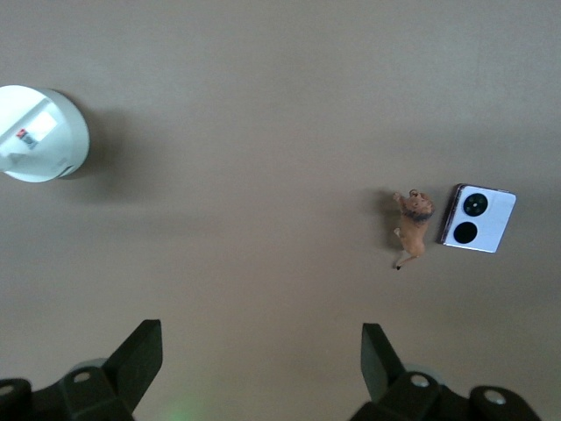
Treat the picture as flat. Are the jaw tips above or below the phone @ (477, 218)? Below
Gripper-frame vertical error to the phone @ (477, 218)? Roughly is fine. Up by 3 centimeters
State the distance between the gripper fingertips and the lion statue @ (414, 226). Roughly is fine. Around 30 centimeters
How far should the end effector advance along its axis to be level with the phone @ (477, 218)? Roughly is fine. Around 29 centimeters
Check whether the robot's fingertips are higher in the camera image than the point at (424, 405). Yes
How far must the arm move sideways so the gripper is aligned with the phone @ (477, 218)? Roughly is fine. Right by 27 centimeters
